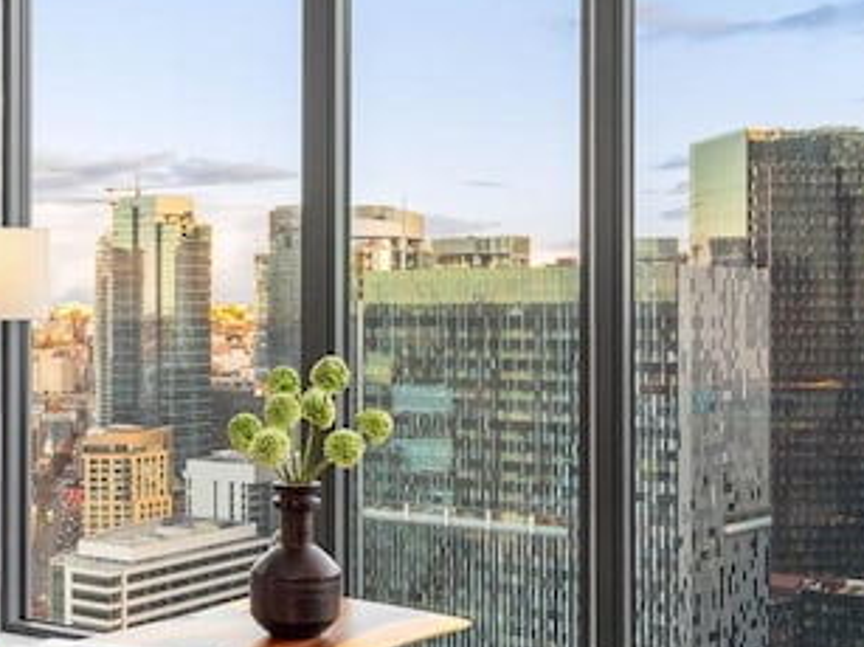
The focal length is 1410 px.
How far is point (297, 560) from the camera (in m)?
2.398
